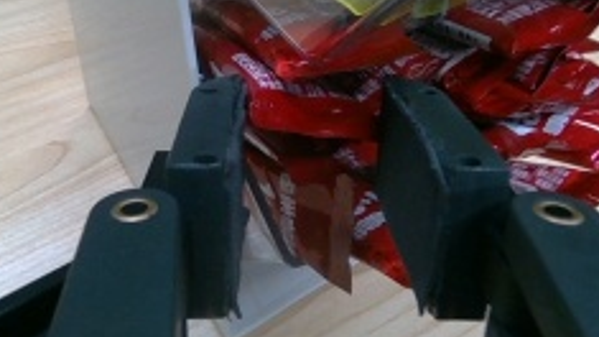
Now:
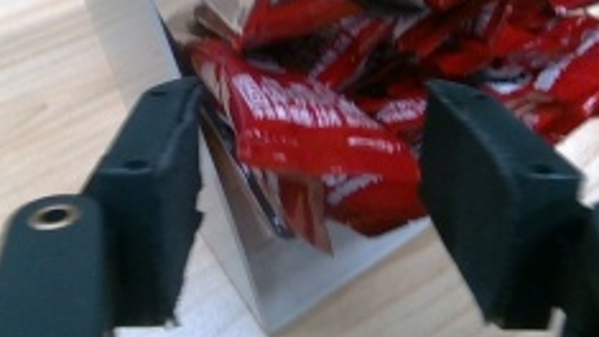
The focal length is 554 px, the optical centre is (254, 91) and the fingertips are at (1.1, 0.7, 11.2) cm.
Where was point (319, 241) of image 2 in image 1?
[336, 274]
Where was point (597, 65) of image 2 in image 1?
out of view
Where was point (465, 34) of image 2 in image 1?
[506, 77]
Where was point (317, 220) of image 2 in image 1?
[336, 254]
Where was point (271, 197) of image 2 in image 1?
[280, 223]
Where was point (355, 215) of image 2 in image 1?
[383, 256]
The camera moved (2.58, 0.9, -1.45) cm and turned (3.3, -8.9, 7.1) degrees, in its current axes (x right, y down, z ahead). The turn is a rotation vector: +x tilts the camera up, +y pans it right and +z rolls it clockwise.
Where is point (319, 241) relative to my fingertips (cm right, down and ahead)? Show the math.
Match in image 1: (336, 274)
Lens distortion: small
With the camera's turn undone = (336, 274) rotated by (-3.3, 8.9, -7.1) degrees = (455, 300)
Disparity in x = 455 - 319 = 136 px
Pixels from centre = 455 - 254 = 201 px
Depth = (focal length · move right - pixels from centre · move ahead) / disparity = (554 · 2.58 - 201 · (-1.45)) / 136 = (1429.32 - (-291.45)) / 136 = 1720.77 / 136 = 12.7 cm
Right of the camera = (x - centre x) · depth / focal length = (319 - 254) · 12.7 / 554 = 1.5 cm
Down from the camera = (y - centre y) · depth / focal length = (241 - 91) · 12.7 / 554 = 3.4 cm
From the fingertips = (right, down, depth) - fingertips = (1.5, 3.4, 12.7) - (1.1, 0.7, 11.2) = (0.4, 2.7, 1.5) cm
Between the fingers? no
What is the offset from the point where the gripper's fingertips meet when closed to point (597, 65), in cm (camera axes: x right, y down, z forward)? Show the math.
Match in image 1: out of view, so can't triangulate
Depth ≈ 14.5 cm
Right of the camera = (x - centre x) · depth / focal length = (597 - 254) · 14.5 / 554 = 9.0 cm
Down from the camera = (y - centre y) · depth / focal length = (65 - 91) · 14.5 / 554 = -0.7 cm
From the fingertips = (right, down, depth) - fingertips = (9.0, -0.7, 14.5) - (1.1, 0.7, 11.2) = (7.9, -1.4, 3.3) cm
Between the fingers? no
